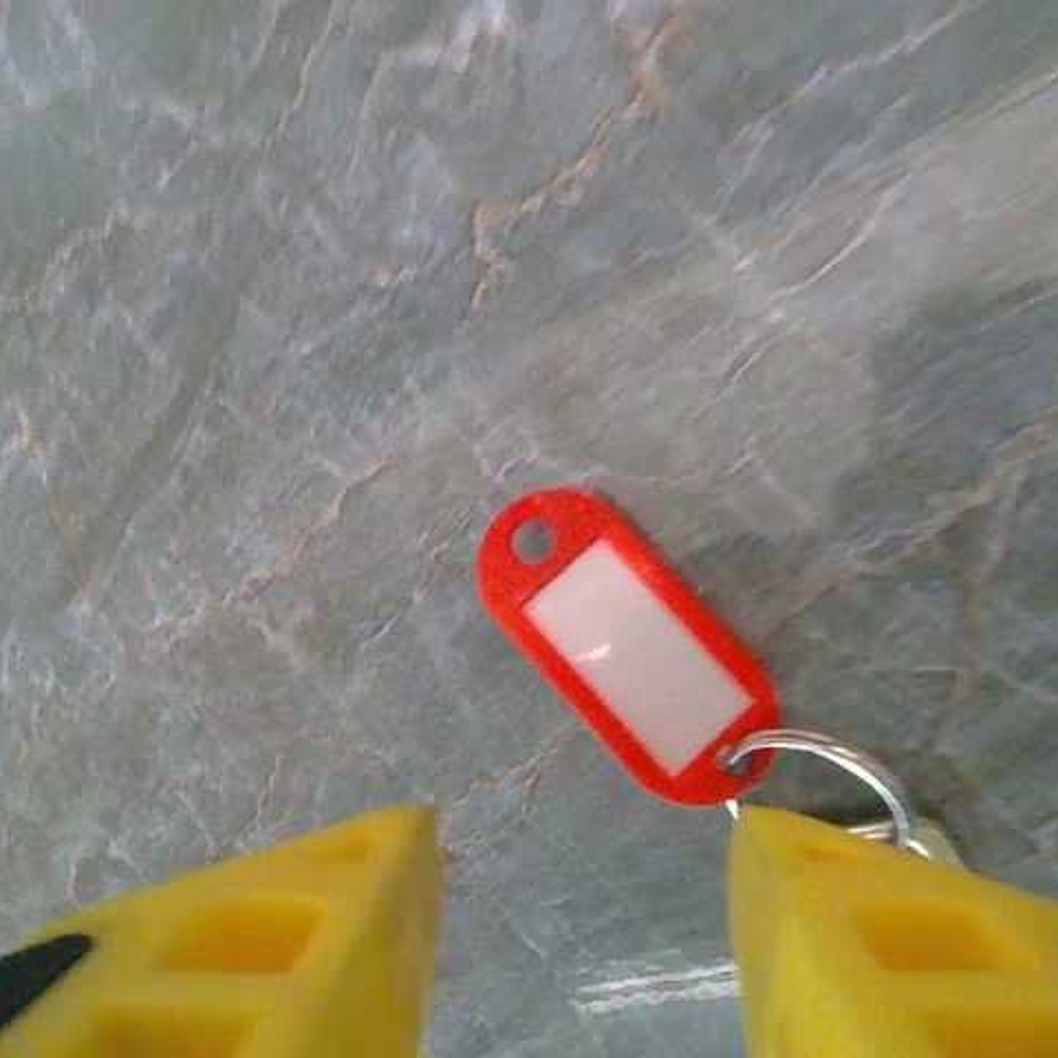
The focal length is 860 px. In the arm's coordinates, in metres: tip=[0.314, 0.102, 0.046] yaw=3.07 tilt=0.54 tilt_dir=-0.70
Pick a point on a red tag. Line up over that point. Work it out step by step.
Red tag: pixel (655, 673)
Spot straight below the gripper: (661, 767)
Offset right in the picture ~ -0.002 m
Offset up in the picture ~ 0.012 m
Picture right, in the arm's axes = (cos(yaw), sin(yaw)) = (cos(3.07), sin(3.07)) = (-0.997, 0.072)
Picture up, in the arm's axes = (-sin(yaw), cos(yaw)) = (-0.072, -0.997)
Move = offset right * picture right + offset up * picture up = -0.002 * (-0.997, 0.072) + 0.012 * (-0.072, -0.997) = (0.001, -0.012) m
Goal = tip + move = (0.314, 0.102) + (0.001, -0.012) = (0.315, 0.090) m
Length of the move = sqrt(0.001**2 + (-0.012)**2) = 0.012 m
Lined up before moving (within 0.02 m)? 0.012 < 0.02, so yes
